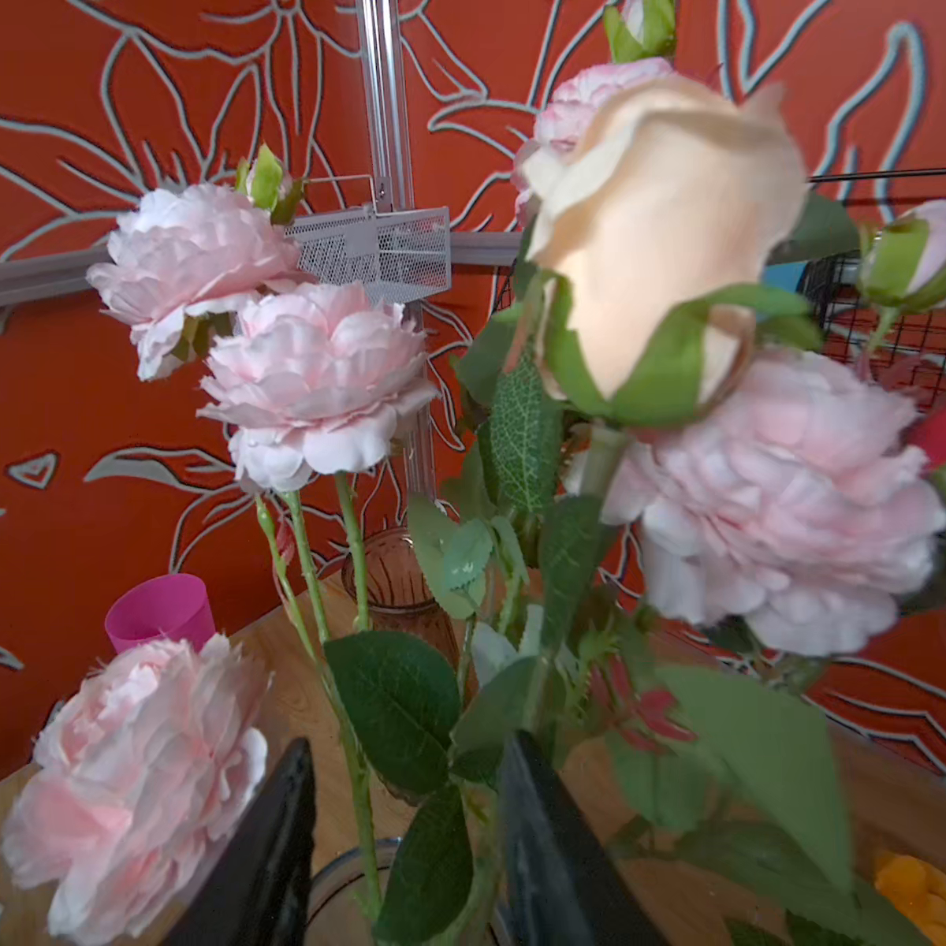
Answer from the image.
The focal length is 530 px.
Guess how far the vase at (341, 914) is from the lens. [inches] Close to 8.5in.
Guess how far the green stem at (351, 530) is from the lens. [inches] Close to 7.4in.
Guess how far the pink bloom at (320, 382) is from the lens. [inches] Close to 5.9in.
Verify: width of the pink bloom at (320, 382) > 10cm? No.
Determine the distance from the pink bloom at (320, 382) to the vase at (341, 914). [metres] Around 0.205m, point to point.
